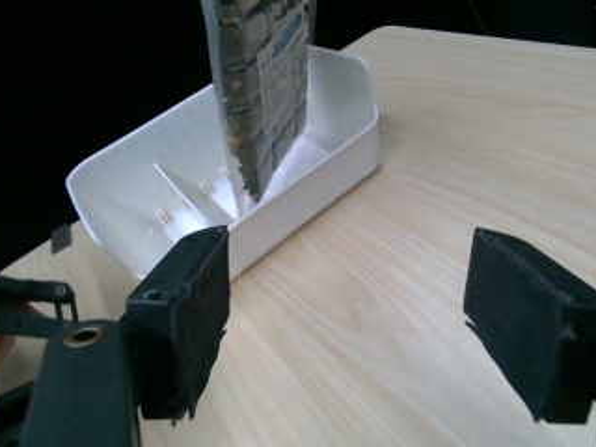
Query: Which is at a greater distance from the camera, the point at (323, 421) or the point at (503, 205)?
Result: the point at (503, 205)
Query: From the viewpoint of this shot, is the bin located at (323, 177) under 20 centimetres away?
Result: no
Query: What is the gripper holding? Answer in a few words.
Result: Nothing at all.
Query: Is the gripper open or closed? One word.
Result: Open
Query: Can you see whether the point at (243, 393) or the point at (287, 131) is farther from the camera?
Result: the point at (287, 131)
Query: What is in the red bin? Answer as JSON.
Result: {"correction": "The bin is white, not red.", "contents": "an upright, mostly grey packet with a label"}
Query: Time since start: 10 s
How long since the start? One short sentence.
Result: It has been 10 seconds since the start.
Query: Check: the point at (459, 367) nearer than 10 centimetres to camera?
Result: no
